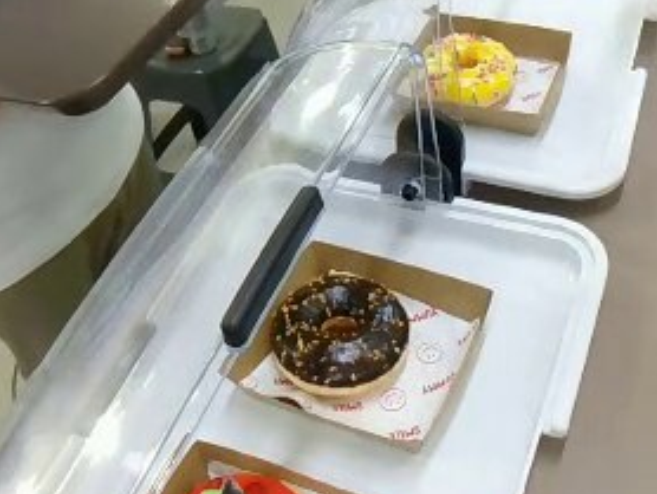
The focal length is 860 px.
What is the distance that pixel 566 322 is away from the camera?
577 mm

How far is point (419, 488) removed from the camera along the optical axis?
0.510 metres

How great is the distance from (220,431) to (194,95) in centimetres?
130.2

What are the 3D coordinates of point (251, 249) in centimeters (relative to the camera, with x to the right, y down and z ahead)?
(-3.7, 0.1, 41.2)

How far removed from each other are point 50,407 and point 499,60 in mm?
521

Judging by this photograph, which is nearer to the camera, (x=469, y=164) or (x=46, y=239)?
(x=469, y=164)

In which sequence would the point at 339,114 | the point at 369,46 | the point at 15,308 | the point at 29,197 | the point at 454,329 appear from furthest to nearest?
1. the point at 15,308
2. the point at 29,197
3. the point at 454,329
4. the point at 369,46
5. the point at 339,114

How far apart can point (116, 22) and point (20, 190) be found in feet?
0.947

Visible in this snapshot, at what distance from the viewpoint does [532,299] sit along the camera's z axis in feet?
1.945

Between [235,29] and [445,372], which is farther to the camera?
[235,29]

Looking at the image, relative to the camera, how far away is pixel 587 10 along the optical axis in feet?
2.736

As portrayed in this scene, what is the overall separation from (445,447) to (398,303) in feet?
0.348

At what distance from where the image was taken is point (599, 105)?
729mm

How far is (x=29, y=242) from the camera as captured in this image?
2.664ft

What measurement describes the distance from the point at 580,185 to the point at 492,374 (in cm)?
18.0

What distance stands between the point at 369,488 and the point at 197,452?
109 millimetres

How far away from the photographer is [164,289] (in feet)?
1.391

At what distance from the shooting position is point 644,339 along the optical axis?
0.569m

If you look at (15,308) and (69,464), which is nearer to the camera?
(69,464)

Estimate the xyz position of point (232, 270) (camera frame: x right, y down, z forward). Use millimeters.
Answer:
(-47, 12, 417)

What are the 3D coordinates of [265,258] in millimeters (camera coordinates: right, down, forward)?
(-29, 5, 389)

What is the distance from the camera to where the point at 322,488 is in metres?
0.504

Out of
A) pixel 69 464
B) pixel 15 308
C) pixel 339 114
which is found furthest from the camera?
pixel 15 308
